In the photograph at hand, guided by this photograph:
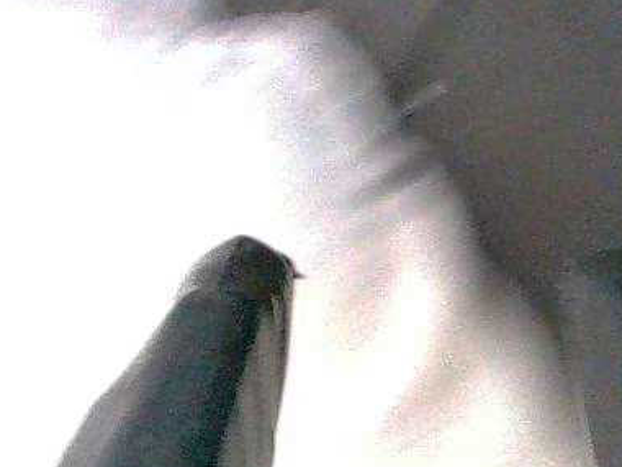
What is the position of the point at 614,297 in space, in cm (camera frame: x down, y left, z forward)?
(0.8, -3.8, 8.0)

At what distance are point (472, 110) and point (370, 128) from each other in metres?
0.106

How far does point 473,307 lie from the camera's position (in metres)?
0.262

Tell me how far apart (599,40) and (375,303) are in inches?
5.35

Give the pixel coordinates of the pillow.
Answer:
[48,213]

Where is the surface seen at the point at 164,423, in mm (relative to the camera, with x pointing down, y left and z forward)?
(17, 13, 62)

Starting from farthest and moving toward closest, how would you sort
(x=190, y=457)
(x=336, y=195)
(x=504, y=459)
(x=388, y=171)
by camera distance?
(x=388, y=171)
(x=336, y=195)
(x=504, y=459)
(x=190, y=457)

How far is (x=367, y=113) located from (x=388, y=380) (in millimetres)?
277

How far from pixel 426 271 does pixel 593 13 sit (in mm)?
124

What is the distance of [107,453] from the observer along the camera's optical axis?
6.1 centimetres

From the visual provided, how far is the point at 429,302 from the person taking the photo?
10.13 inches

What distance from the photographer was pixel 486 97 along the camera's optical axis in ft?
1.078

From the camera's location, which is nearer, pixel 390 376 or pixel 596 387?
pixel 596 387

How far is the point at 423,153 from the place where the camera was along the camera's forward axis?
0.390m

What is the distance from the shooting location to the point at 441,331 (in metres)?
0.240

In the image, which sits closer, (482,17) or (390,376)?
(390,376)

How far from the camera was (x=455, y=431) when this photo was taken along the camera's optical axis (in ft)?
0.641

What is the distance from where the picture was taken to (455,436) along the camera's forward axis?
0.193 metres
